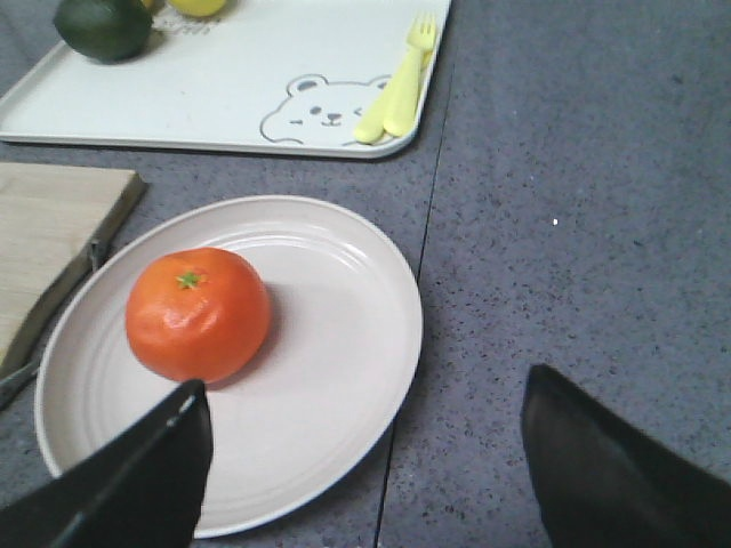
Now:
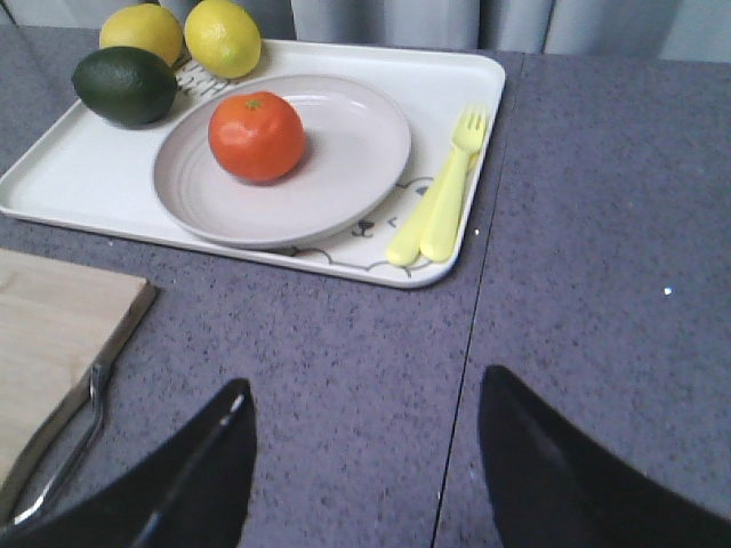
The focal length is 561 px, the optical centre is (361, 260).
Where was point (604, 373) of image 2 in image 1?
[550, 203]
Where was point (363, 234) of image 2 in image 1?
[332, 123]
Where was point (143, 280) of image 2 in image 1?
[132, 171]
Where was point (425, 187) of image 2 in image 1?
[385, 83]
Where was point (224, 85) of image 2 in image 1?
[195, 22]
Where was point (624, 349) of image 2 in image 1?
[566, 184]
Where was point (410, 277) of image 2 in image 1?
[376, 149]
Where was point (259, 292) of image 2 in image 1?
[240, 178]
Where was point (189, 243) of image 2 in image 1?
[171, 142]
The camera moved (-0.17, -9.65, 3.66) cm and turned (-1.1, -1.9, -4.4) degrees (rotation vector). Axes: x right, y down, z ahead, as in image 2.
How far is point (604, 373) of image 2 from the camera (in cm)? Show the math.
Match in image 1: (550, 203)
Lens distortion: small
With the camera's turn undone = (550, 203) rotated by (1.1, 1.9, 4.4) degrees = (576, 207)
Shift in y = 207 − 373 = -166 px
Pixels from centre = 207 − 260 = -53 px
Depth = (focal length × move down − pixels from centre × move ahead) / shift = (561 × (-9.65) − (-53) × 3.66) / (-166) = (-5413.65 − (-193.98)) / (-166) = -5219.67 / (-166) = 31.4 cm
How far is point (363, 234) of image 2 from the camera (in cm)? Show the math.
Match in image 1: (332, 123)
Lens distortion: small
With the camera's turn undone = (332, 123) rotated by (1.1, 1.9, 4.4) degrees = (362, 111)
Shift in y = 111 − 234 = -123 px
Pixels from centre = 111 − 260 = -149 px
Depth = (focal length × move down − pixels from centre × move ahead) / shift = (561 × (-9.65) − (-149) × 3.66) / (-123) = (-5413.65 − (-545.34)) / (-123) = -4868.31 / (-123) = 39.6 cm
